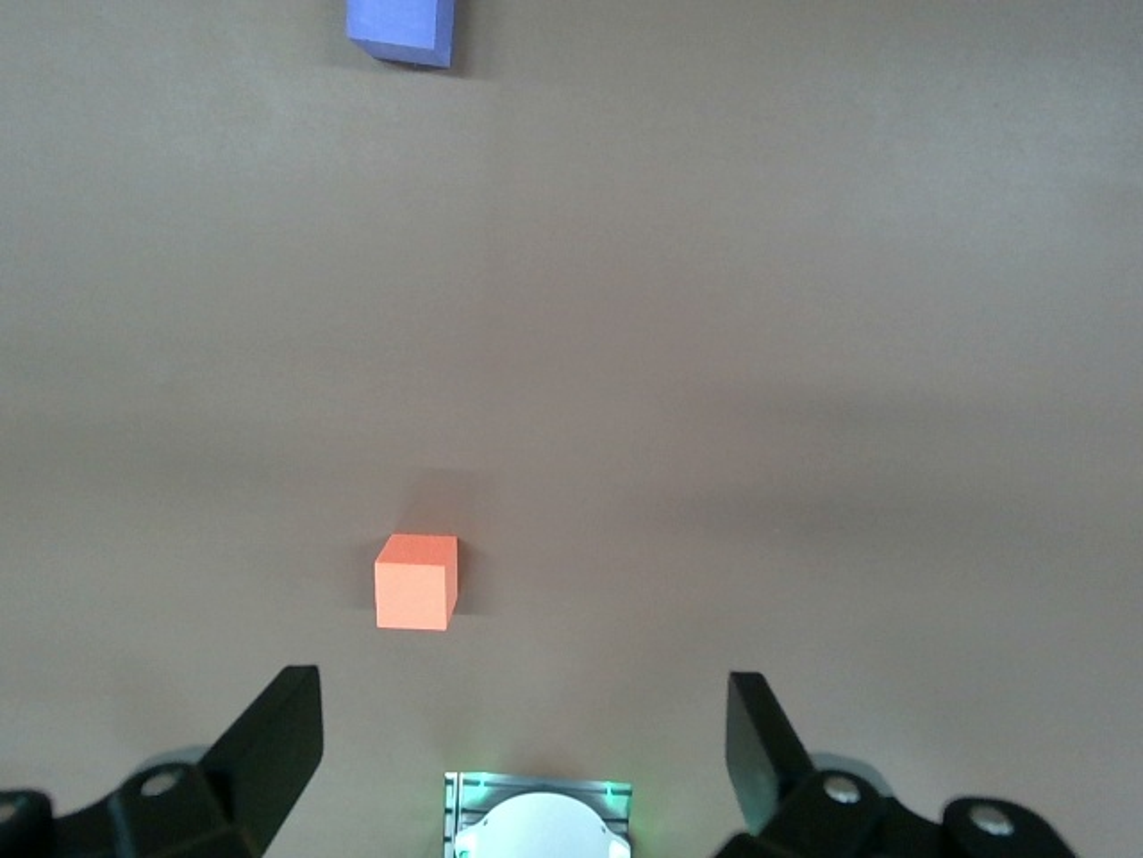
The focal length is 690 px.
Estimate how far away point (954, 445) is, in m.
0.61
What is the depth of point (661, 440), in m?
0.61
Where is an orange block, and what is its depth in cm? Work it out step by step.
Location: (413, 581)
Edge pixels: (416, 533), (416, 630)
Apparent span = 630 − 533 = 97 px
Actual span ≈ 8.5 cm
Distance = focal length × actual span / apparent span = 690 × 8.5 / 97 = 60.5 cm
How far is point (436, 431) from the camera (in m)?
0.61
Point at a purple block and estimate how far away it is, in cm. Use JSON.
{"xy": [400, 27], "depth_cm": 46.0}
